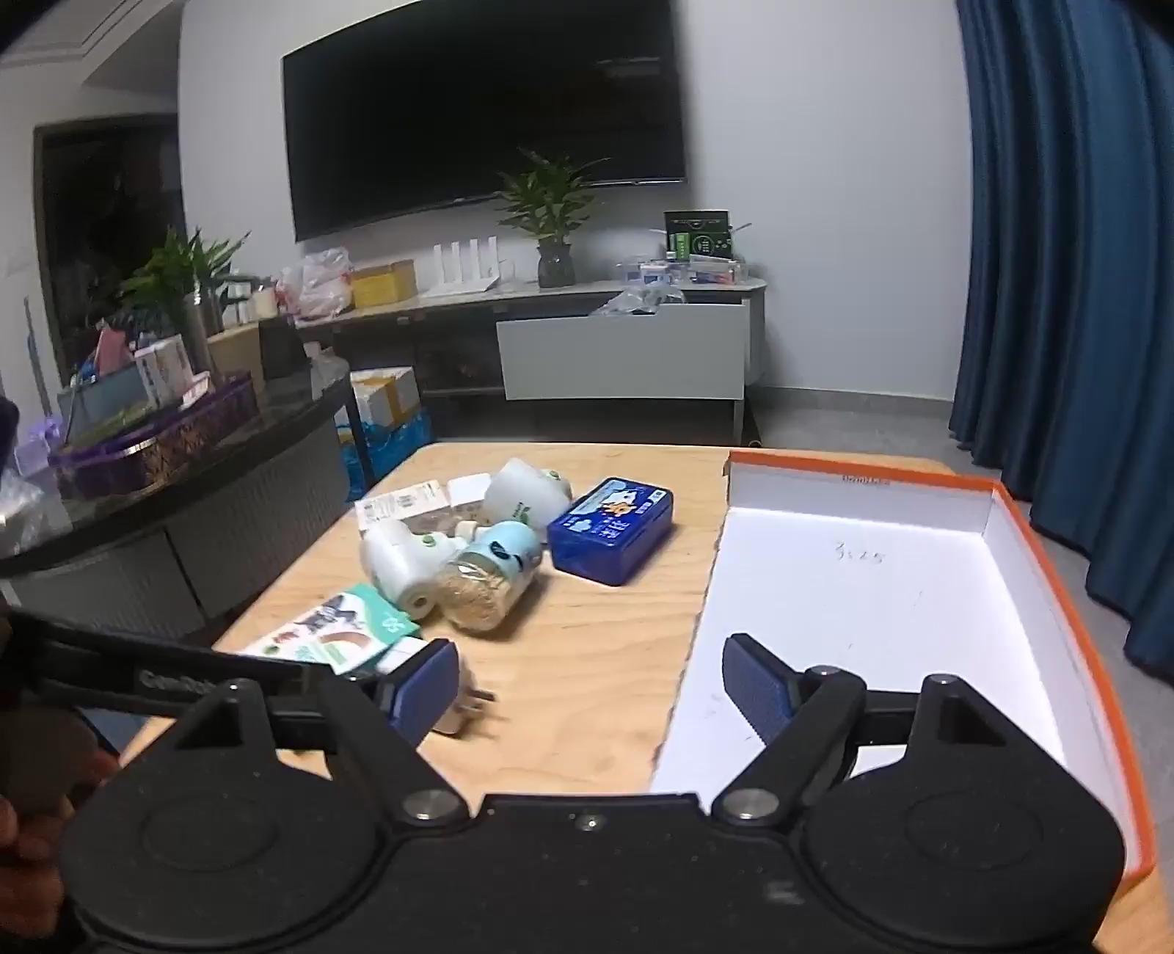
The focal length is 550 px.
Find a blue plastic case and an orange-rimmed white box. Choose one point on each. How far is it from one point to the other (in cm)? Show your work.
Blue plastic case: pixel (601, 541), depth ≈ 34.0 cm
Orange-rimmed white box: pixel (886, 574), depth ≈ 32.6 cm
Difference in the image plane ≈ 19.1 cm
Depth difference = 34.0 - 32.6 = 1.4 cm
Total distance = √(difference in the image plane² + depth difference²) = √(19.1² + 1.4²) = 19.2 cm
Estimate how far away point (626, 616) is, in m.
0.323
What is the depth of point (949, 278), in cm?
130.7
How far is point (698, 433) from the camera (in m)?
1.490
